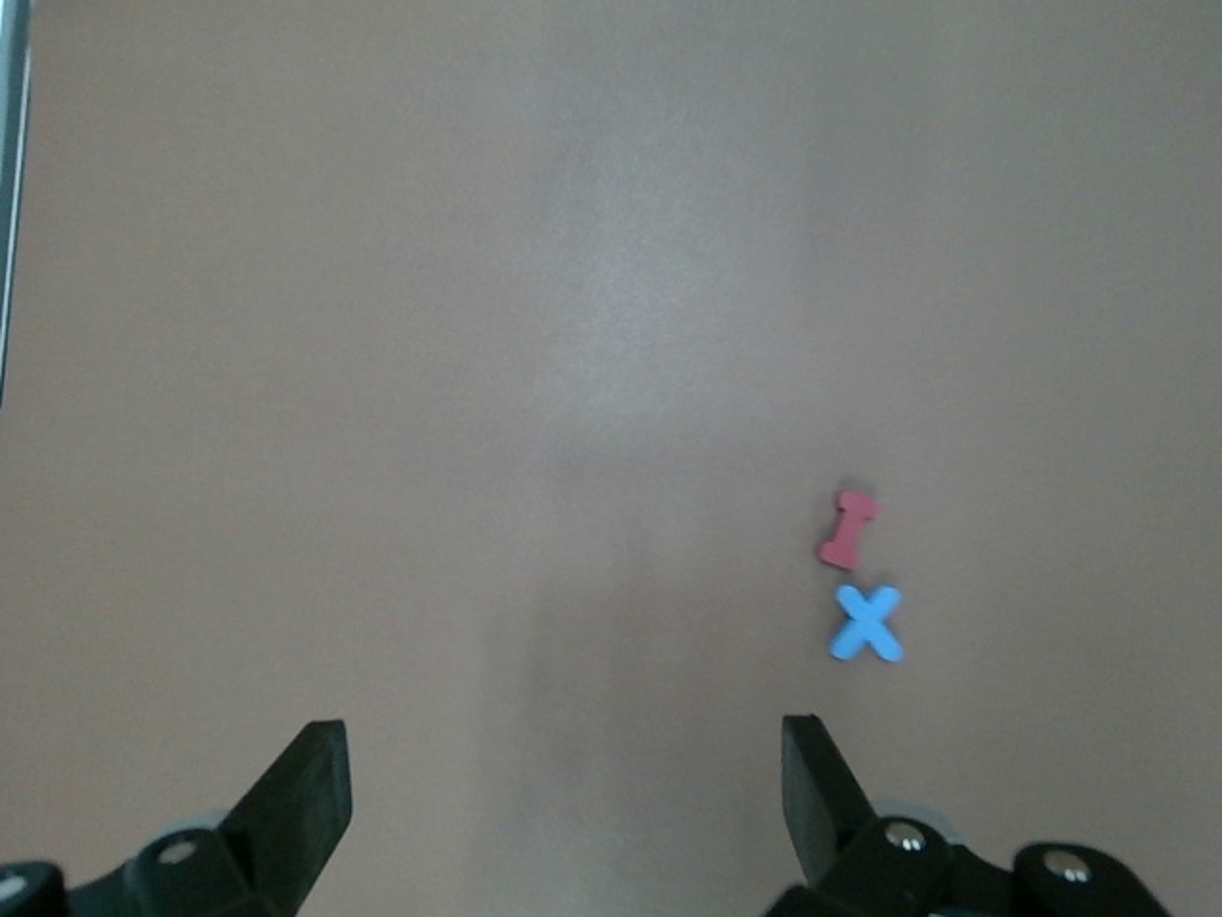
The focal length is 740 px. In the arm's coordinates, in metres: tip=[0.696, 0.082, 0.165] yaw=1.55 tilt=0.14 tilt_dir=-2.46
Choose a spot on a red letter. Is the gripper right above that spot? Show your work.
Red letter: at (848, 528)
Going straight down, the gripper lands at: (621, 591)
Offset right in the image: about 0.098 m
Offset up in the image: about 0.028 m
Image right, in the arm's axes = (cos(yaw), sin(yaw)) = (cos(1.55), sin(1.55)) = (0.021, 1.000)
Image up, in the arm's axes = (-sin(yaw), cos(yaw)) = (-1.000, 0.021)
Move = offset right * image right + offset up * image up = 0.098 * (0.021, 1.000) + 0.028 * (-1.000, 0.021) = (-0.026, 0.099) m
Goal = tip + move = (0.696, 0.082) + (-0.026, 0.099) = (0.670, 0.181) m
Length of the move = sqrt((-0.026)^2 + 0.099^2) = 0.102 m
Lined up (within 0.02 m)? 0.102 >= 0.02, so no
